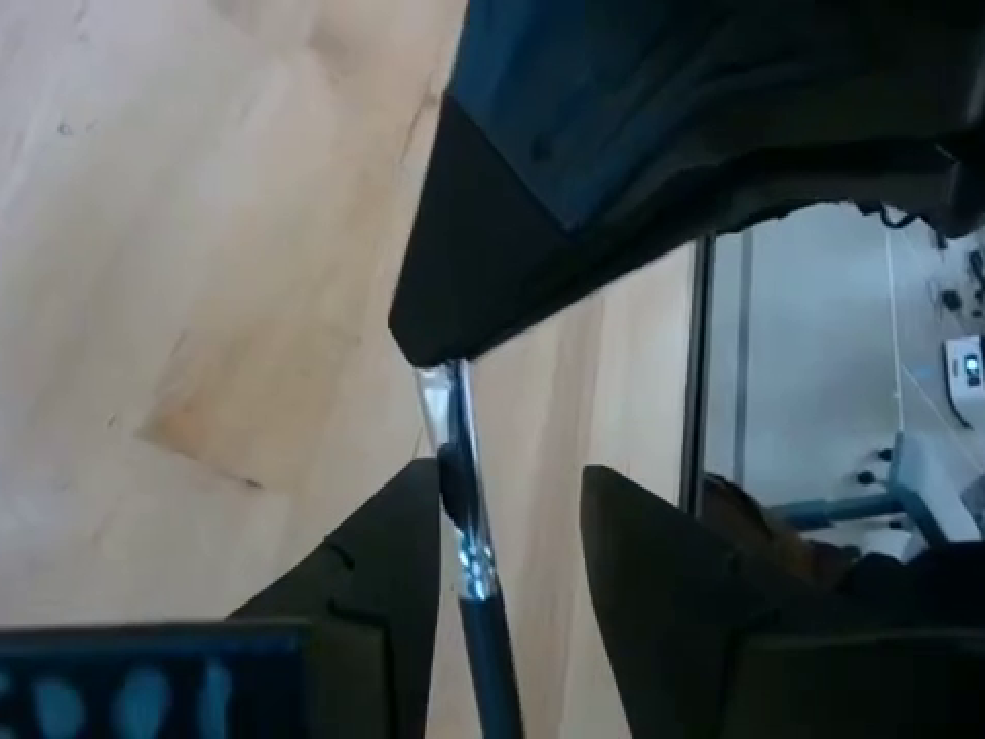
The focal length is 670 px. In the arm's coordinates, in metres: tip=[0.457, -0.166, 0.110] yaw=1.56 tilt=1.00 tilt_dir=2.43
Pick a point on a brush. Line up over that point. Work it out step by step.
Brush: at (485, 618)
Going straight down, the gripper lands at: (256, 535)
Offset right in the picture ~ -0.002 m
Offset up in the picture ~ -0.020 m
Picture right, in the arm's axes = (cos(yaw), sin(yaw)) = (cos(1.56), sin(1.56)) = (0.011, 1.000)
Picture up, in the arm's axes = (-sin(yaw), cos(yaw)) = (-1.000, 0.011)
Move = offset right * picture right + offset up * picture up = -0.002 * (0.011, 1.000) + (-0.020) * (-1.000, 0.011) = (0.020, -0.002) m
New position = tip + move = (0.457, -0.166) + (0.020, -0.002) = (0.477, -0.168) m
Length of the move = sqrt(0.020**2 + (-0.002)**2) = 0.02010 m
Already lined up (within 0.02 m)? 0.02010 >= 0.02, so no
